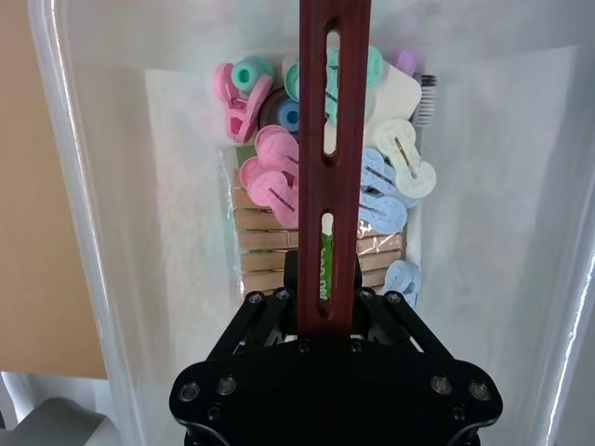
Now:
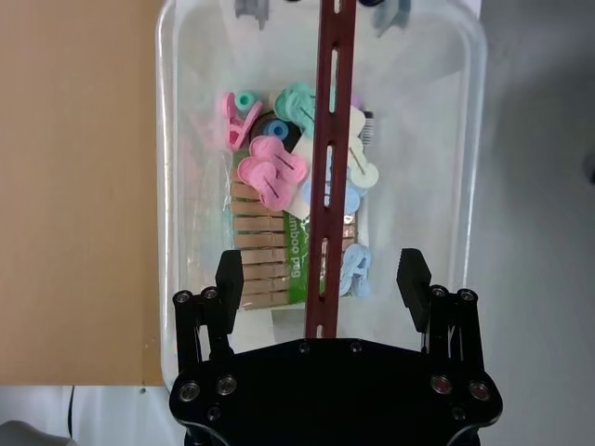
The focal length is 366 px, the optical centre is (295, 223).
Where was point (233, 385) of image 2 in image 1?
on the gripper
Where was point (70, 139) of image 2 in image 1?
[43, 129]
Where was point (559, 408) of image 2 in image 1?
out of view
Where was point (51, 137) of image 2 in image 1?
[23, 127]
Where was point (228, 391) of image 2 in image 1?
on the gripper
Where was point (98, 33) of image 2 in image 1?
out of view
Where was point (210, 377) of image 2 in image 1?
on the gripper
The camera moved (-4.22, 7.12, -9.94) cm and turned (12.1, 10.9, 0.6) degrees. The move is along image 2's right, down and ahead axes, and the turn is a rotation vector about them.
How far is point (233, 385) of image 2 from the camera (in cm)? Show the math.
Same point in image 1: it moves with the camera, so can't triangulate
Estimated depth ≈ 11.0 cm
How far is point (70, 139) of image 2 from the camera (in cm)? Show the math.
Same point in image 1: (43, 129)
Lens distortion: small
With the camera's turn undone = (43, 129) rotated by (-12.1, -10.9, -0.6) degrees = (-66, 203)
Parallax in x = -66 - 70 = -136 px
Pixels from centre = -66 - 295 = -361 px
Depth = (focal length * move right - pixels from centre * move ahead) / parallax = (366 * (-4.22) - (-361) * (-9.94)) / (-136) = (-1544.52 - 3588.34) / (-136) = -5132.86 / (-136) = 37.7 cm
